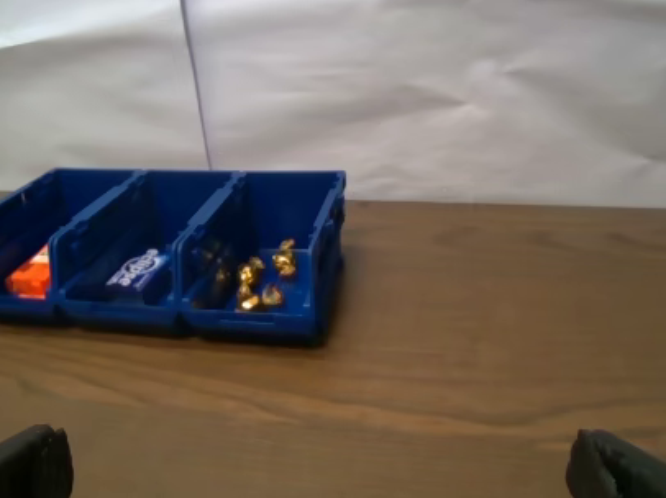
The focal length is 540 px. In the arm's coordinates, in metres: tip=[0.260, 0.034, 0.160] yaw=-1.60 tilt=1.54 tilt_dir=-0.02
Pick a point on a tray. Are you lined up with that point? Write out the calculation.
Tray: pixel (140, 197)
Where the gripper would land if lowered vertically: below the picture
Offset right in the picture ~ -0.184 m
Offset up in the picture ~ 0.378 m
Picture right, in the arm's axes = (cos(yaw), sin(yaw)) = (cos(-1.60), sin(-1.60)) = (-0.029, -1.000)
Picture up, in the arm's axes = (-sin(yaw), cos(yaw)) = (1.000, -0.029)
Move = offset right * picture right + offset up * picture up = -0.184 * (-0.029, -1.000) + 0.378 * (1.000, -0.029) = (0.383, 0.173) m
Goal = tip + move = (0.260, 0.034) + (0.383, 0.173) = (0.643, 0.207) m
Distance to move = sqrt(0.383**2 + 0.173**2) = 0.420 m
Lined up (within 0.02 m)? 0.420 >= 0.02, so no
